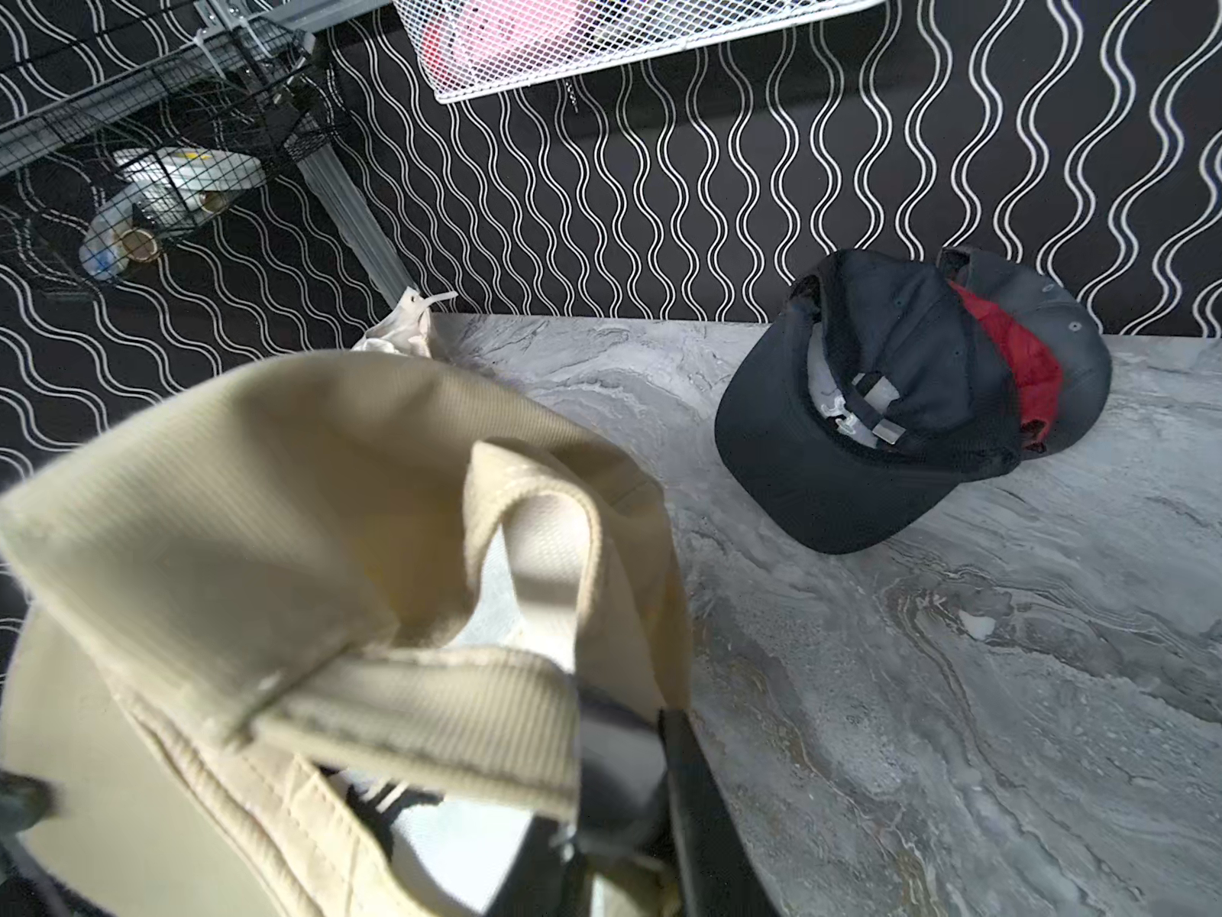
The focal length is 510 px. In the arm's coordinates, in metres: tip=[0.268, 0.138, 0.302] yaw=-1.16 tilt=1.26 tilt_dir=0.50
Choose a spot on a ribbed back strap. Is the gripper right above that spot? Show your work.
Ribbed back strap: at (431, 708)
Going straight down, the gripper lands: below the image
Gap right in the image ~ -0.031 m
Gap up in the image ~ 0.001 m
Image right, in the arm's axes = (cos(yaw), sin(yaw)) = (cos(-1.16), sin(-1.16)) = (0.399, -0.917)
Image up, in the arm's axes = (-sin(yaw), cos(yaw)) = (0.917, 0.399)
Move = gap right * image right + gap up * image up = -0.031 * (0.399, -0.917) + 0.001 * (0.917, 0.399) = (-0.011, 0.029) m
New position = tip + move = (0.268, 0.138) + (-0.011, 0.029) = (0.257, 0.167) m
Distance to move = sqrt((-0.011)**2 + 0.029**2) = 0.031 m
Lined up (within 0.02 m)? 0.031 >= 0.02, so no
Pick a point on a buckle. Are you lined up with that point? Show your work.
Buckle: at (614, 763)
Going straight down, the gripper lands: below the image
Gap right in the image ~ 0.000 m
Gap up in the image ~ -0.009 m (as if seen from straight overhead; perspective puts the point's pixel above the landing spot)
Image right, in the arm's axes = (cos(yaw), sin(yaw)) = (cos(-1.16), sin(-1.16)) = (0.399, -0.917)
Image up, in the arm's axes = (-sin(yaw), cos(yaw)) = (0.917, 0.399)
Move = gap right * image right + gap up * image up = 0.000 * (0.399, -0.917) + (-0.009) * (0.917, 0.399) = (-0.008, -0.004) m
New position = tip + move = (0.268, 0.138) + (-0.008, -0.004) = (0.260, 0.134) m
Distance to move = sqrt((-0.008)**2 + (-0.004)**2) = 0.009 m
Lined up (within 0.02 m)? 0.009 < 0.02, so yes
